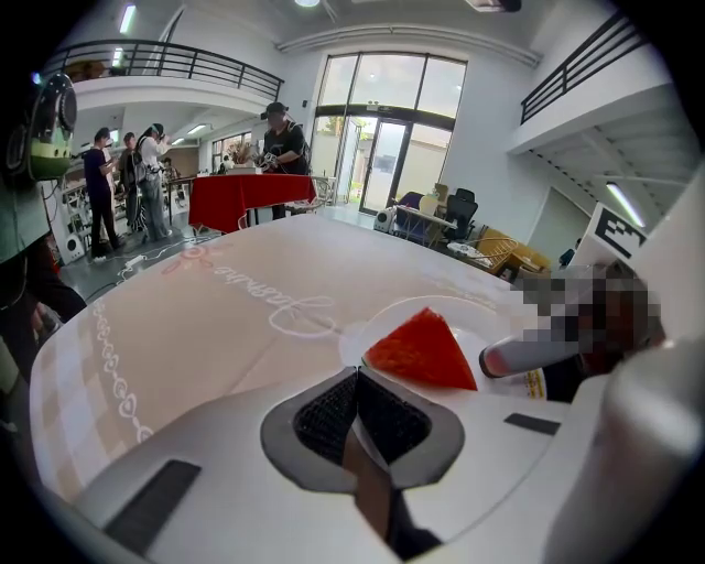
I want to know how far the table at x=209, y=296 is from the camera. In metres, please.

0.14 meters.

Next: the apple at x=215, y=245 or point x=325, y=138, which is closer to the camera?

No apple in this image.

